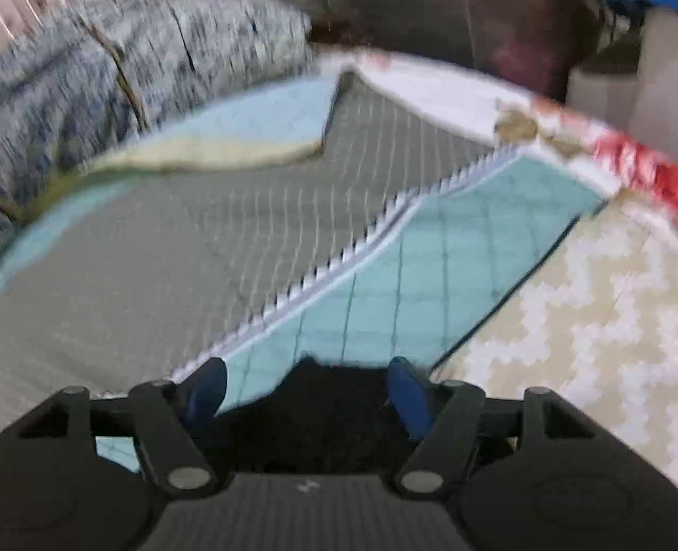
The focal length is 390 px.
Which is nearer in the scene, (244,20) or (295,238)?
(295,238)

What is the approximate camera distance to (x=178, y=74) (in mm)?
370

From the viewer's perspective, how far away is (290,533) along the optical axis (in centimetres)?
4.5

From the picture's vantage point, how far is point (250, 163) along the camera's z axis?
332 millimetres

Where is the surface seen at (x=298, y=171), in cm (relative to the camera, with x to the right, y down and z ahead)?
(-3.3, -8.5, 31.4)

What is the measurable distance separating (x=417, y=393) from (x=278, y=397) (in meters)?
0.114

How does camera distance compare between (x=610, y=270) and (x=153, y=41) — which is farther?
(x=153, y=41)

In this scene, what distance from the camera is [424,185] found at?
0.272 meters

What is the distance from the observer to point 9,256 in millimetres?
332

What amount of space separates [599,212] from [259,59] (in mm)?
361

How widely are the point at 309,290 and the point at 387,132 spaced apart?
0.166 meters

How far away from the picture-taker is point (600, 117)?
0.338m

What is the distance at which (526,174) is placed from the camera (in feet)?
0.849

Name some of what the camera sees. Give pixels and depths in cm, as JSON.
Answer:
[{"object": "black pants", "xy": [314, 408], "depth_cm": 19.0}]

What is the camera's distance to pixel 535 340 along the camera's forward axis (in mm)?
186

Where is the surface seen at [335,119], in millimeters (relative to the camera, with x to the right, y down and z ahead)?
(-2, -145, 346)

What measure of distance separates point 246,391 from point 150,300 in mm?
113

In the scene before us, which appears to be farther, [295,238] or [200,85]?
[200,85]
